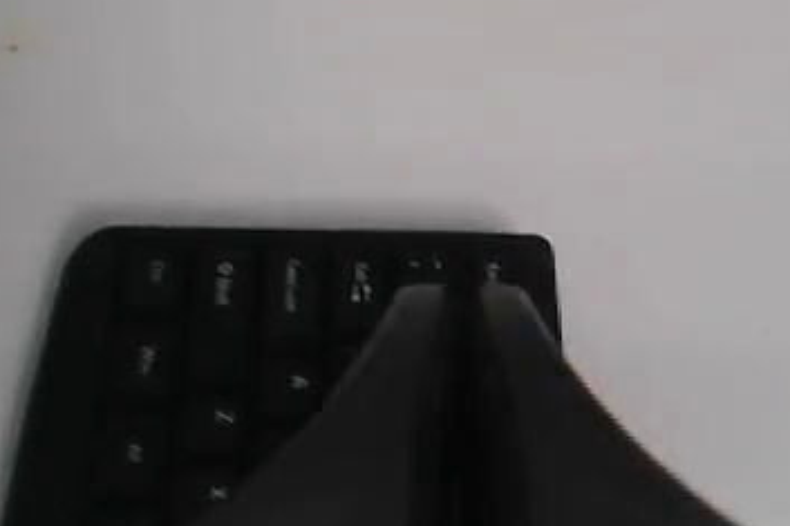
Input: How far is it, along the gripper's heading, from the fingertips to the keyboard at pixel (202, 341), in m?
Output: Approximately 0.16 m.
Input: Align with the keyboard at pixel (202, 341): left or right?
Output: Left.
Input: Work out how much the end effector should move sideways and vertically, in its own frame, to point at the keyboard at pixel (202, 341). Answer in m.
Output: Left 0.07 m and down 0.09 m.
